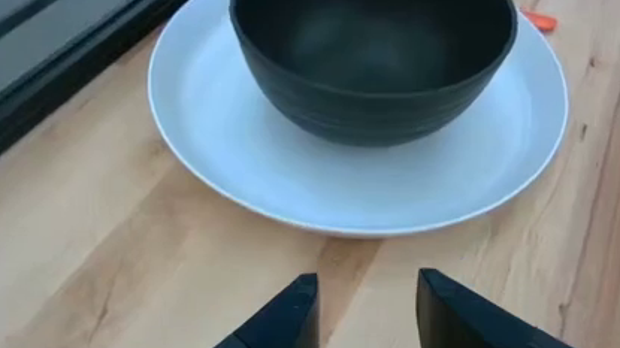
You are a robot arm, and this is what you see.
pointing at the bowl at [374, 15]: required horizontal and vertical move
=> Right 2.3 centimeters, up 6.6 centimeters.
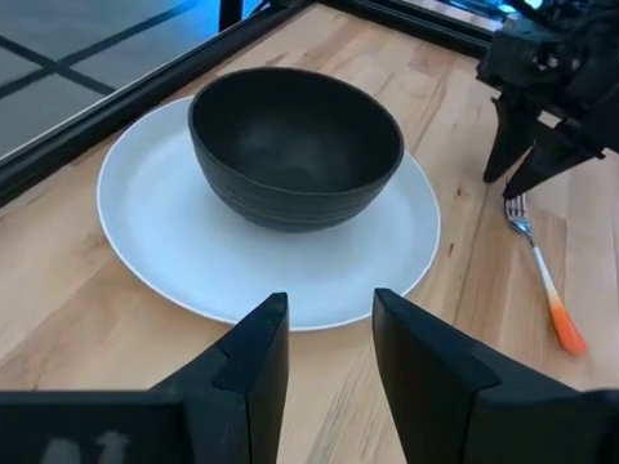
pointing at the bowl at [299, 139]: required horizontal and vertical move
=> Left 0.3 centimeters, up 1.4 centimeters.
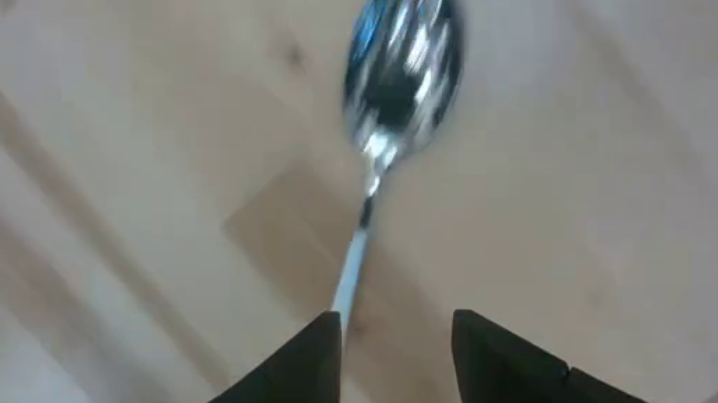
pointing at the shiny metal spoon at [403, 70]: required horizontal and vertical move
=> Right 0.5 centimeters, up 5.8 centimeters.
